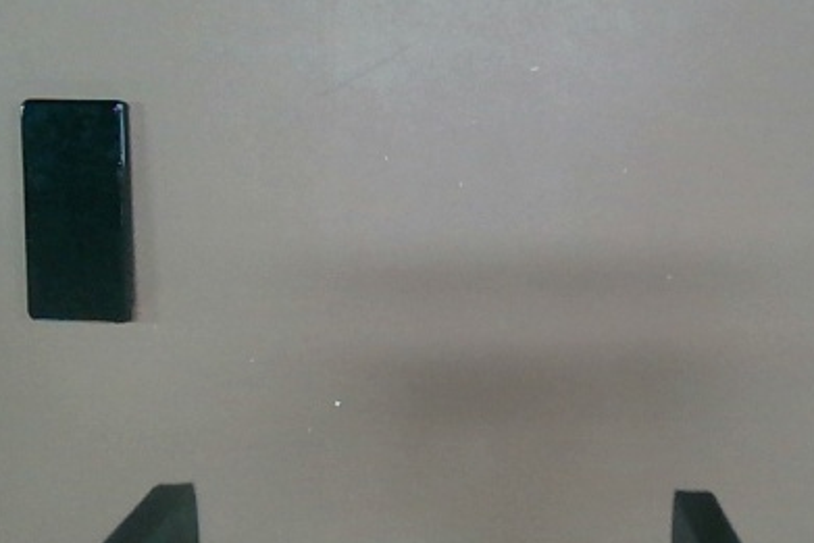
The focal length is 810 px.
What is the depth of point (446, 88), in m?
0.559
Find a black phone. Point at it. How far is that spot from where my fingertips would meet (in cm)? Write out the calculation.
Where the fingertips would meet: at (443, 508), depth ≈ 16.4 cm
Black phone: at (78, 140), depth ≈ 55.6 cm
Forward = object depth - fingertip depth = 55.6 - 16.4 = 39.2 cm
Right of the fingertips ≈ -28.0 cm
Down from the fingertips ≈ -11.2 cm
Straight-line distance = √(forward² + right² + down²) = √(39.2² + (-28.0)² + (-11.2)²) = 49.5 cm
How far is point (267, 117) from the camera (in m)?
0.561
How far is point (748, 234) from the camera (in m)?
0.572
